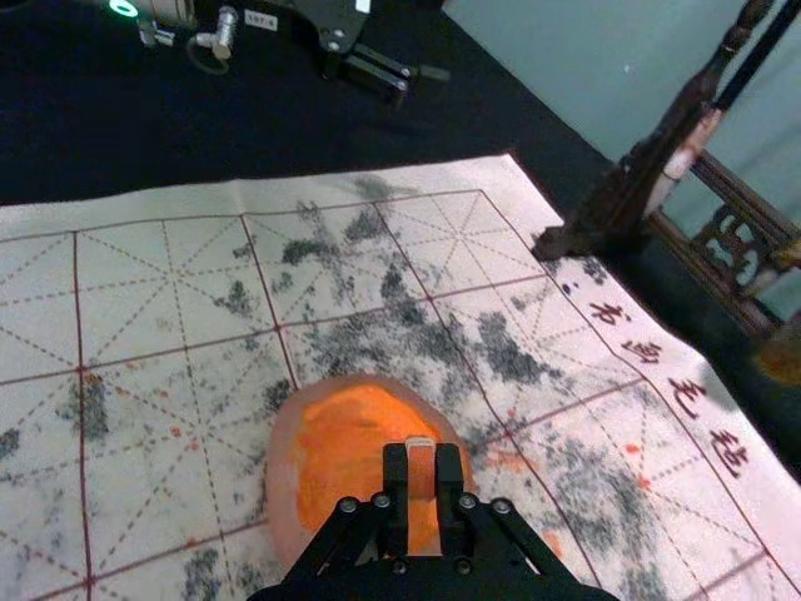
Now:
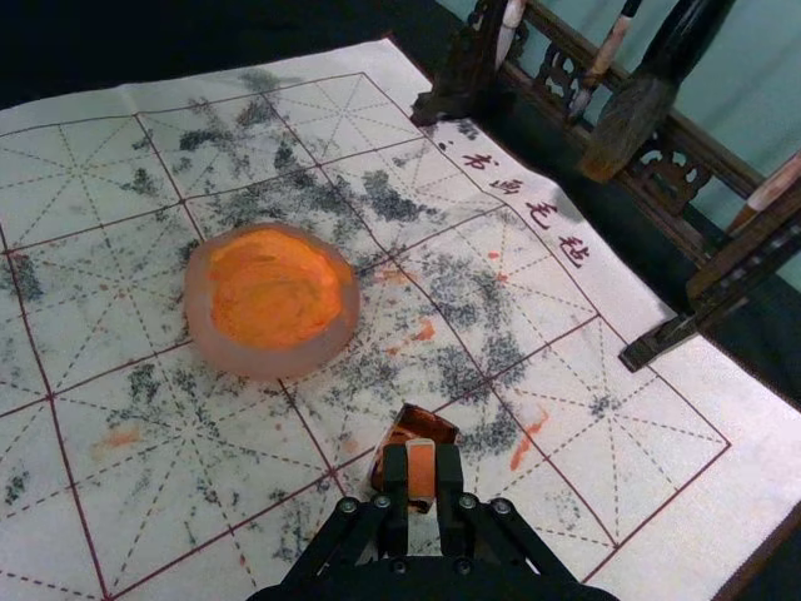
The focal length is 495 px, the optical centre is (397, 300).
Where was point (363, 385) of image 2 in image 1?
out of view
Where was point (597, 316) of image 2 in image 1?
[764, 553]
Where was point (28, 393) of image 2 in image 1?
[64, 573]
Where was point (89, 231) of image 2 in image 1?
[172, 353]
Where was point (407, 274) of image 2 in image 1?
[527, 461]
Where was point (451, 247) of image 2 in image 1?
[581, 431]
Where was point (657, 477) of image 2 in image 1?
out of view
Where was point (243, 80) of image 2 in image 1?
[356, 186]
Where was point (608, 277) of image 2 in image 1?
[775, 496]
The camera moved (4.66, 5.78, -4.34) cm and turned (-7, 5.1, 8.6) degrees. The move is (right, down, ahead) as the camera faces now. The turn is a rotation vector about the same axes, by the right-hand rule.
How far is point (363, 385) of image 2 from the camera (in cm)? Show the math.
Same point in image 1: out of view, so can't triangulate
Estimated depth ≈ 25.9 cm
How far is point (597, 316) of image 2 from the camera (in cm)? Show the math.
Same point in image 1: (764, 553)
Lens distortion: small
Without the rotation = (764, 553) rotated by (7, -5.1, -8.6) degrees = (711, 421)
Shift in x = 711 - 597 = 114 px
Pixels from centre = 711 - 397 = 314 px
Depth = (focal length · move right - pixels from centre · move ahead) / shift = (495 · 4.66 - 314 · (-4.34)) / 114 = (2306.7 - (-1362.76)) / 114 = 3669.46 / 114 = 32.2 cm
